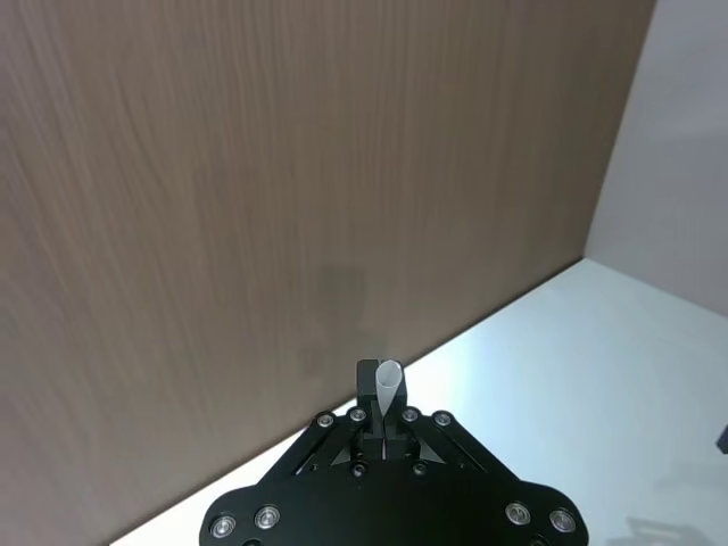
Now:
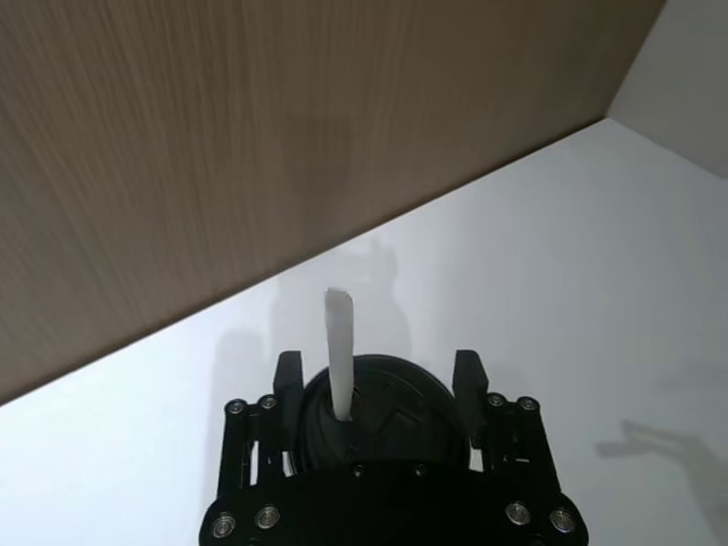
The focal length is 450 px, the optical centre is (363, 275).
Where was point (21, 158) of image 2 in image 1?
[154, 345]
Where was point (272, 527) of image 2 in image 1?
on the gripper
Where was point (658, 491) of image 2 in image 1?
out of view
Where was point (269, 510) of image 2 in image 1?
on the gripper
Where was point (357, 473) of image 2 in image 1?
on the gripper
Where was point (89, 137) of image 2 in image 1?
[192, 328]
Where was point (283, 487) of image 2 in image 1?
on the gripper
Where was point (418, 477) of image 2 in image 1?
on the gripper
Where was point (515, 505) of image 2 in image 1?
on the gripper
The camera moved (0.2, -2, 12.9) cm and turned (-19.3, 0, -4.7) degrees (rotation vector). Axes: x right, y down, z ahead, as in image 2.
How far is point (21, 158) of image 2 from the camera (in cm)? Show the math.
In image 1: (154, 345)
Lens distortion: small
Without the rotation = (154, 345) rotated by (19.3, 0, 4.7) degrees = (153, 174)
Parallax in x = 153 - 21 = 132 px
Pixels from centre = 153 - 363 = -210 px
Depth = (focal length * move right - pixels from centre * move ahead) / parallax = (450 * 0.2 - (-210) * 12.9) / 132 = (90 - (-2709)) / 132 = 2799 / 132 = 21.2 cm
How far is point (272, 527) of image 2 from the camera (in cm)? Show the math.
In image 1: it moves with the camera, so can't triangulate
Estimated depth: about 11.9 cm
